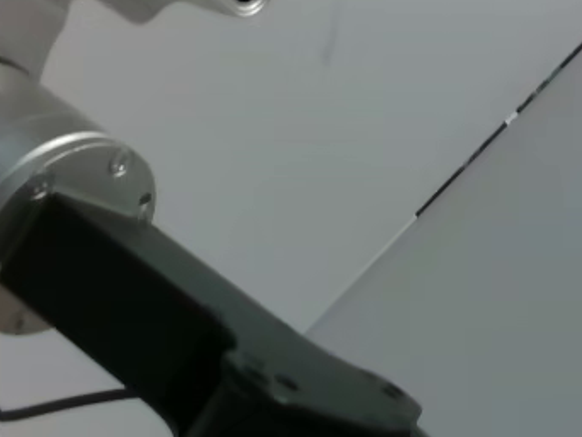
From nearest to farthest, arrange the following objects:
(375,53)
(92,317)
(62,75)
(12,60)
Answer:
(92,317)
(12,60)
(62,75)
(375,53)

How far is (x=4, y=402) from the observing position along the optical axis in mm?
752

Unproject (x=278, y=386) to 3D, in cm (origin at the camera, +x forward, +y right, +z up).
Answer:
(19.8, -0.3, -3.2)

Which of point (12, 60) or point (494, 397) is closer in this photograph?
point (12, 60)

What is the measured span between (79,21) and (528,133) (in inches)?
15.62

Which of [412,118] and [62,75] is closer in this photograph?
[62,75]

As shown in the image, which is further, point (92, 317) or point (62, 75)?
point (62, 75)

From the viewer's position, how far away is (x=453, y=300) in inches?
31.70

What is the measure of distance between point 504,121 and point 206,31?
0.994 feet

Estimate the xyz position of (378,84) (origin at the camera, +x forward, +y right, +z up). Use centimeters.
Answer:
(84.2, 7.1, 10.9)

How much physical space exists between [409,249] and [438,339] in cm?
10.9

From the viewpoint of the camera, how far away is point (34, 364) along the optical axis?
29.75 inches

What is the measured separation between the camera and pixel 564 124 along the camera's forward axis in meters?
0.881

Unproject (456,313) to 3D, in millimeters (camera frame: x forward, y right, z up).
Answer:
(794, 129, -74)

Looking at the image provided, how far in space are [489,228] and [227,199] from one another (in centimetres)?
21.7

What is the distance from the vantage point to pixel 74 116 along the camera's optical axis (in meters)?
0.257

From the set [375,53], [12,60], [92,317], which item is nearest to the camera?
[92,317]

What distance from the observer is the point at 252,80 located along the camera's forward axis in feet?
2.568

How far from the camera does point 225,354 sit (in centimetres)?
20.2

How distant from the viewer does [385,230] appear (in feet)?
2.885

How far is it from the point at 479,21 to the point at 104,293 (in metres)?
0.708

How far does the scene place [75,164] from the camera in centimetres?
24.4

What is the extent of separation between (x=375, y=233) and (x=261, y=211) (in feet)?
0.373
